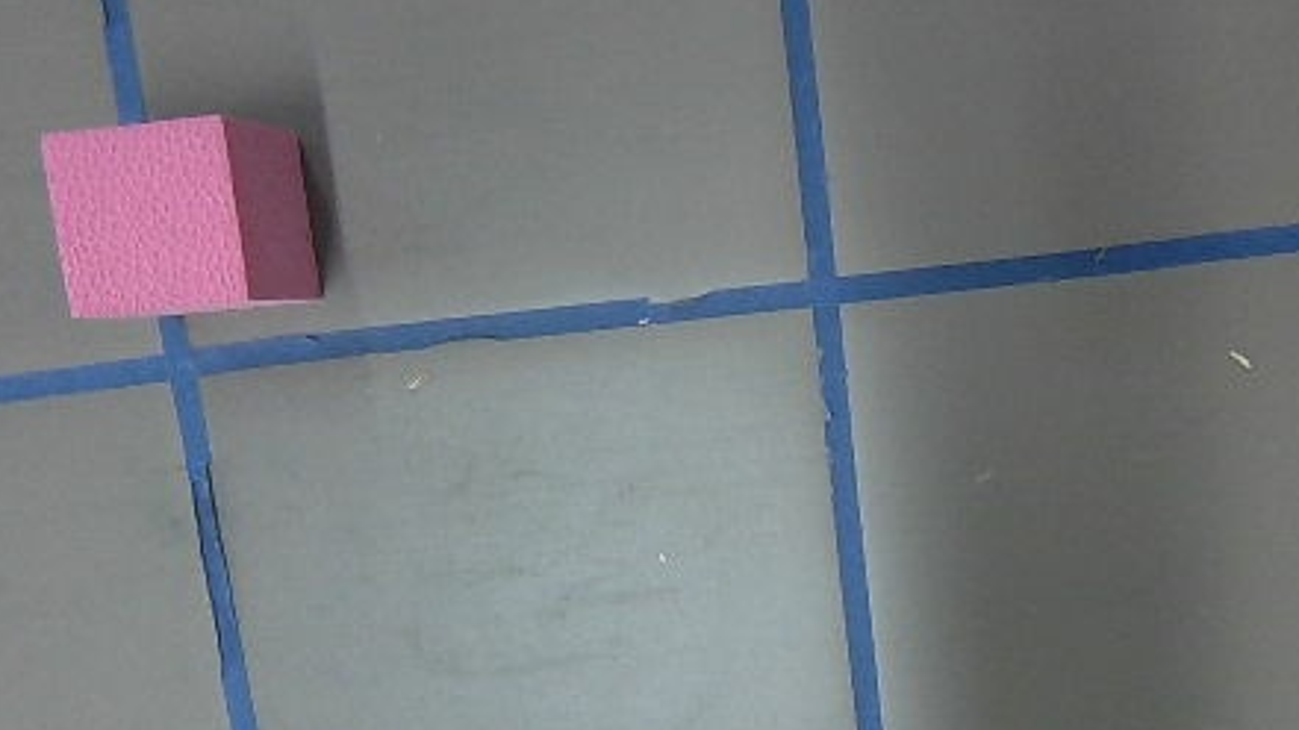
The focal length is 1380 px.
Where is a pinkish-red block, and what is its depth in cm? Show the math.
Position in the image: (181, 216)
Edge pixels: (170, 123), (191, 310)
Size in pixels = √((191 - 170)² + (310 - 123)²) = 188 px
True size ≈ 6.0 cm
Depth = focal length · true size / size in pixels = 1380 · 6.0 / 188 = 44.0 cm
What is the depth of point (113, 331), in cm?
51.0
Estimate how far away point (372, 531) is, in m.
0.521
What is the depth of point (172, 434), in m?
0.516
